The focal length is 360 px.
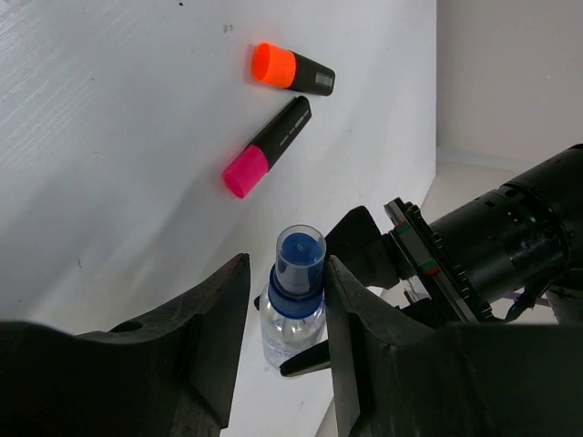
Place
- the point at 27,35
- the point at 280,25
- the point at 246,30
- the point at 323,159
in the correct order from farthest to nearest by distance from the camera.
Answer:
the point at 323,159, the point at 280,25, the point at 246,30, the point at 27,35

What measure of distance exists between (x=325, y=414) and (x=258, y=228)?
0.496 m

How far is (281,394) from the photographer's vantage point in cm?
45.1

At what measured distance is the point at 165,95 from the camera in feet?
0.659

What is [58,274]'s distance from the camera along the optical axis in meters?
0.178

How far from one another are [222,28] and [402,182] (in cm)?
47.7

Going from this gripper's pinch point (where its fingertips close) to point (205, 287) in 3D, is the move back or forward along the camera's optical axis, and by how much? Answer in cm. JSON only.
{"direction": "back", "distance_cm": 4.4}

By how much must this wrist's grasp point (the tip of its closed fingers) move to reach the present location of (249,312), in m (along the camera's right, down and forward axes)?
(-0.041, 0.072, 0.187)

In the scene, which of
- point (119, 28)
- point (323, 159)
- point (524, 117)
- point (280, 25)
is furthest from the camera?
point (524, 117)

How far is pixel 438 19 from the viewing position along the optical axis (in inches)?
23.85

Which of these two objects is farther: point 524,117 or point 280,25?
point 524,117

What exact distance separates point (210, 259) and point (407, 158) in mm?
460

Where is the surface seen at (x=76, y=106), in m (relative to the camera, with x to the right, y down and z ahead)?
(-0.103, -0.051, 0.164)

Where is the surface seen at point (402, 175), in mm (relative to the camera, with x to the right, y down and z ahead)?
(179, -71, 623)

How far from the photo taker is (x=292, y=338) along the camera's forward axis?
0.159 meters

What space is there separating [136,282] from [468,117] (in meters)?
0.743

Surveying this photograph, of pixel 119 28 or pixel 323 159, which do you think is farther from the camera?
pixel 323 159

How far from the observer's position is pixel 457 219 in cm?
20.5

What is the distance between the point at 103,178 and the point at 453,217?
0.638 ft

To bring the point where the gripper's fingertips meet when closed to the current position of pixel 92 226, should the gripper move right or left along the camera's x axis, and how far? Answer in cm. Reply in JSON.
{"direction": "left", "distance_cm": 10.3}

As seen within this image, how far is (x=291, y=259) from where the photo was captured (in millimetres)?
126

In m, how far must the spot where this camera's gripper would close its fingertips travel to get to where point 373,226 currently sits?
0.064

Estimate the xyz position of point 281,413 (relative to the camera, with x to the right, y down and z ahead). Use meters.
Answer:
(-0.024, 0.262, 0.469)

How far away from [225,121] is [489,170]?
2.471 feet

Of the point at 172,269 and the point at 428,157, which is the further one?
the point at 428,157

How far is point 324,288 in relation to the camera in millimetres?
136

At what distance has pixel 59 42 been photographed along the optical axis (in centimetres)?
15.2
